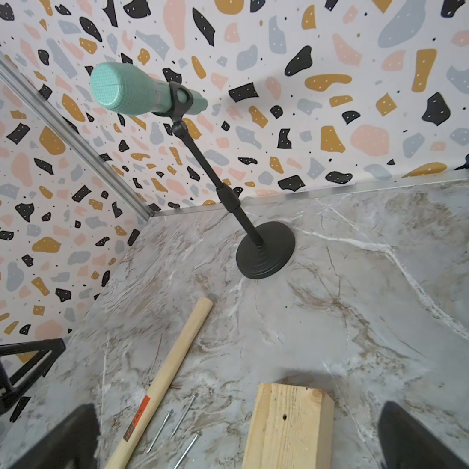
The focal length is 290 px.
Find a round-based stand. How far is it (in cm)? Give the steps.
Pixel: (259, 261)
Edges: (239, 269), (291, 231)
Apparent span = √((291 - 239)² + (269 - 231)²) = 64 px
Physical span ≈ 11.1 cm
Distance = focal length · physical span / apparent span = 290 · 11.1 / 64 = 50.3 cm
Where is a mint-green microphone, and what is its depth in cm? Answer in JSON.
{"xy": [126, 90], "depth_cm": 27.6}
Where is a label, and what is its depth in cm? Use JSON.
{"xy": [146, 400], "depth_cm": 44.9}
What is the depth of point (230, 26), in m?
0.42
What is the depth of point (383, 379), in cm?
31.3
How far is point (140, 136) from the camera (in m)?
0.69
